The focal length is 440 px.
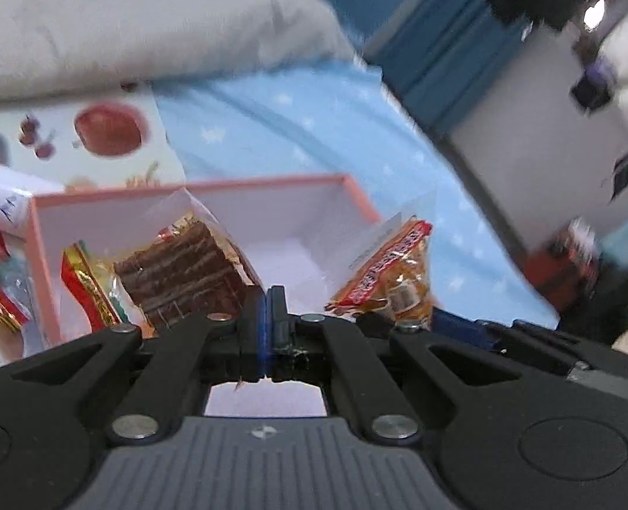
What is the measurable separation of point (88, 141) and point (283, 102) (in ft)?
1.185

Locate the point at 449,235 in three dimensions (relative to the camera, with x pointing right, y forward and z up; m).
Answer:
(0.247, 0.776, 0.030)

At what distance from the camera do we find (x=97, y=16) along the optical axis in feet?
1.461

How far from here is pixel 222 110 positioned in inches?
23.93

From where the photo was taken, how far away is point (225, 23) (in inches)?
22.23

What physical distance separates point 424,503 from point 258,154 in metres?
0.584

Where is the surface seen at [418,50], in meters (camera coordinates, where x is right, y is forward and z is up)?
(0.626, 2.280, 1.144)

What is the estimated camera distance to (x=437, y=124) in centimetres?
237.4

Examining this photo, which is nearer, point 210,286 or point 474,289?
point 210,286

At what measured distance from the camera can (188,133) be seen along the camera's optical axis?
0.547 m

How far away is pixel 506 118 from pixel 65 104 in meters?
2.257

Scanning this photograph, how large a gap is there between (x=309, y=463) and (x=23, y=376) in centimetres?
5.6

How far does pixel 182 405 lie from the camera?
0.229 feet

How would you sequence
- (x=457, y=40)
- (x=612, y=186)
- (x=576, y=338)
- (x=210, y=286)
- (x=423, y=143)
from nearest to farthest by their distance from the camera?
1. (x=210, y=286)
2. (x=576, y=338)
3. (x=423, y=143)
4. (x=612, y=186)
5. (x=457, y=40)

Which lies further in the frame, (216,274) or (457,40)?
(457,40)

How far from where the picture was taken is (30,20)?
0.386 m

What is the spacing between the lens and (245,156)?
58.5 cm

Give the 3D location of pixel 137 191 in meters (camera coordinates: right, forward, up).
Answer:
(-0.137, 0.321, 0.048)

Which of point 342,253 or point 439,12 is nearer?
point 342,253

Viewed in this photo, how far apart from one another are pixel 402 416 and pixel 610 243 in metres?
1.432

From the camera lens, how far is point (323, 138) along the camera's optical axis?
2.349 feet

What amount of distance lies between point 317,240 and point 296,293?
71mm

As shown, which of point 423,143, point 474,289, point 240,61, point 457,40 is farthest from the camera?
point 457,40
